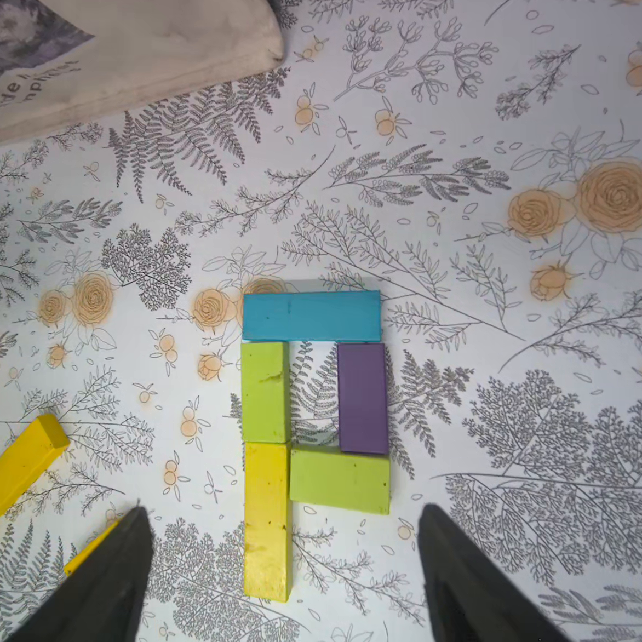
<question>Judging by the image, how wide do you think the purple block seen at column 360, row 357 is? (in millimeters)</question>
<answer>That'd be about 28 mm.</answer>
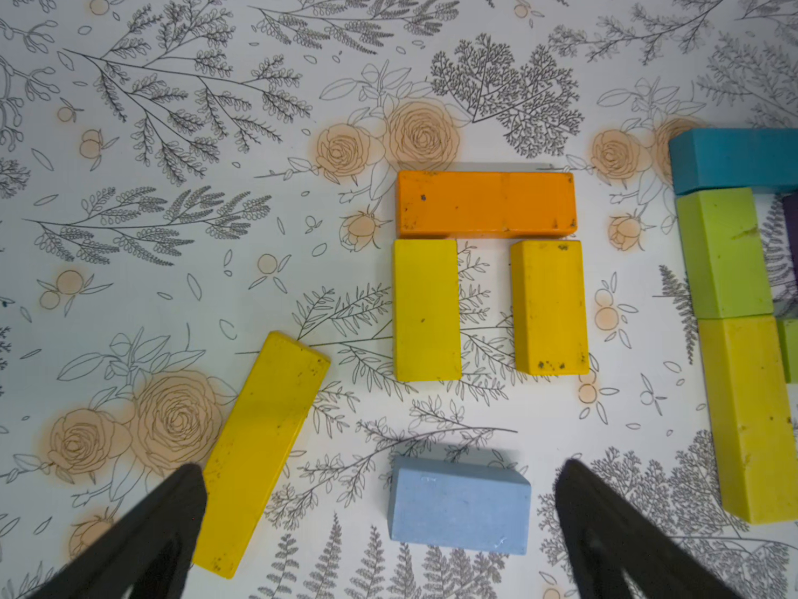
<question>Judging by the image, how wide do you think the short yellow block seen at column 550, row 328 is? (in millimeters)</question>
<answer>That'd be about 32 mm.</answer>
